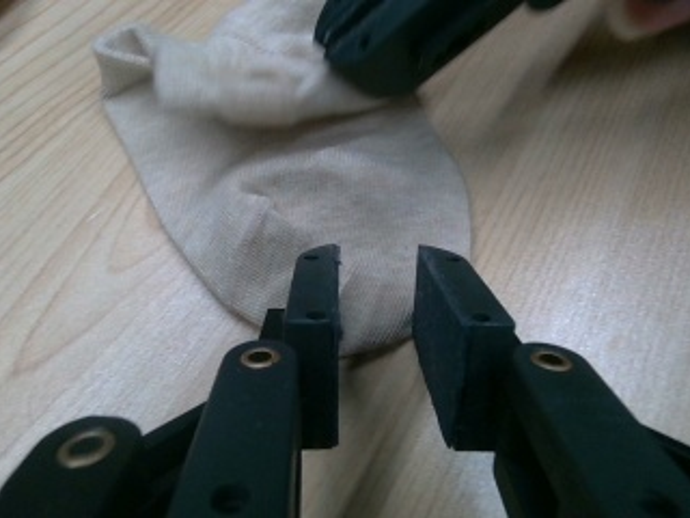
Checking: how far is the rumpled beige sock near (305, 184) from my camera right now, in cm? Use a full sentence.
The camera is separated from the rumpled beige sock near (305, 184) by 10.6 cm.

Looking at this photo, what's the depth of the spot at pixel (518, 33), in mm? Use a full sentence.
The spot at pixel (518, 33) has a depth from the camera of 161 mm.

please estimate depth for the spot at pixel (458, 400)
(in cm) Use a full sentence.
The distance from the camera to the spot at pixel (458, 400) is 7.1 cm.

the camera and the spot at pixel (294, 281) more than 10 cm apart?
No

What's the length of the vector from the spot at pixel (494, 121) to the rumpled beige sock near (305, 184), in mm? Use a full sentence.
The vector from the spot at pixel (494, 121) to the rumpled beige sock near (305, 184) has a length of 70 mm.

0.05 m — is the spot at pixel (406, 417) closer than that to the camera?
No

